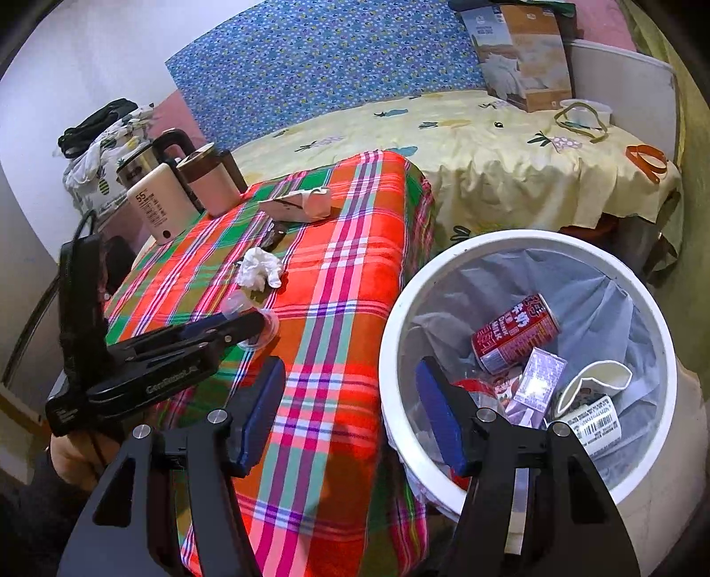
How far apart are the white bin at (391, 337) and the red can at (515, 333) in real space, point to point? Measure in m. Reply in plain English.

The distance from the white bin at (391, 337) to the red can at (515, 333) is 0.122 m.

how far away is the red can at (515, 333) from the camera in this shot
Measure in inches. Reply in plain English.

The camera is separated from the red can at (515, 333) by 8.2 in.

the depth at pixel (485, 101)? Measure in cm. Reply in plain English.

Pixel (485, 101) is at a depth of 87.2 cm.

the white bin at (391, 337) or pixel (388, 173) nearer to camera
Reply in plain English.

Looking at the white bin at (391, 337) and pixel (388, 173), the camera sits closer to the white bin at (391, 337).

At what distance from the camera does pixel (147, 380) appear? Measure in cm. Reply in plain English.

From the lens, pixel (147, 380) is about 10.6 cm away.

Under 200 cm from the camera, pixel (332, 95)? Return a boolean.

true

